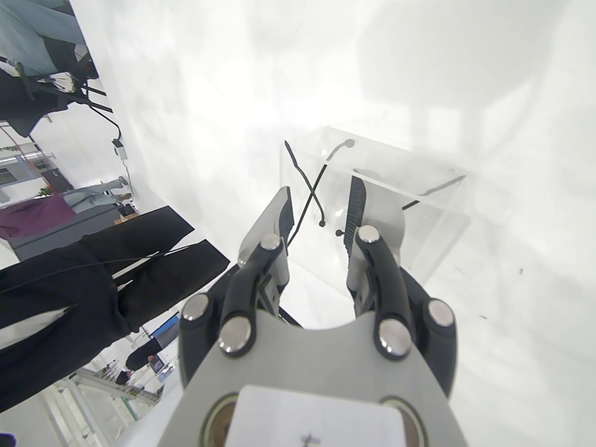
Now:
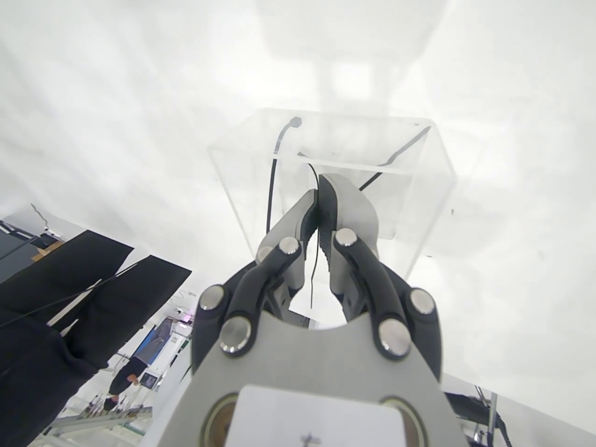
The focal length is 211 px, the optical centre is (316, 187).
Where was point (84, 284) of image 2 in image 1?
[146, 252]
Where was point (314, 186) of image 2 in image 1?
hidden
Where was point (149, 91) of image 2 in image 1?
[259, 108]
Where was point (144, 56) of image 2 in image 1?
[266, 84]
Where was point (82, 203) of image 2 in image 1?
[175, 184]
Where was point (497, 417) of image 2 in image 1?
out of view
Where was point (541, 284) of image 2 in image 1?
out of view
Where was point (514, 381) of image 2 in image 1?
out of view
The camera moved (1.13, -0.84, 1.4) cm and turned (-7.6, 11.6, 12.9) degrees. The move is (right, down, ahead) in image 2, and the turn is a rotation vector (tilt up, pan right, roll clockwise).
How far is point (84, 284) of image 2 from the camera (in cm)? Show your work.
Match in image 1: (146, 252)
Lens distortion: small
Without the rotation = (146, 252) rotated by (7.6, -11.6, -12.9) degrees = (93, 279)
Shift in x = 93 - 84 = 9 px, too small to triangulate
Depth by eye ~ 60.8 cm
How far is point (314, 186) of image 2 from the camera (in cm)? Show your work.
Match in image 1: hidden, so can't triangulate
Depth by eye ~ 13.5 cm
